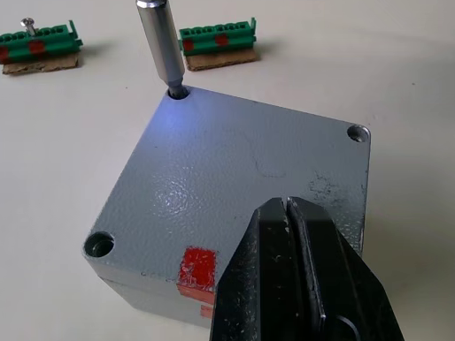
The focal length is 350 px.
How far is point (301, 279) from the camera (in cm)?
7.0
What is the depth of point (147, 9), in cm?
10.4
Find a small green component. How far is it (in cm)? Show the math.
Position in the image: (229, 36)
Endpoints: (216, 25), (220, 50)
Apparent size = √((220 − 216)² + (50 − 25)²) = 25 px
Physical size ≈ 1.6 cm
Depth = focal length × physical size / apparent size = 350 × 1.6 / 25 = 22.4 cm
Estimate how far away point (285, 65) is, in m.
0.23
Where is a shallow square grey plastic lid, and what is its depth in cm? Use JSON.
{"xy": [216, 154], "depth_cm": 11.8}
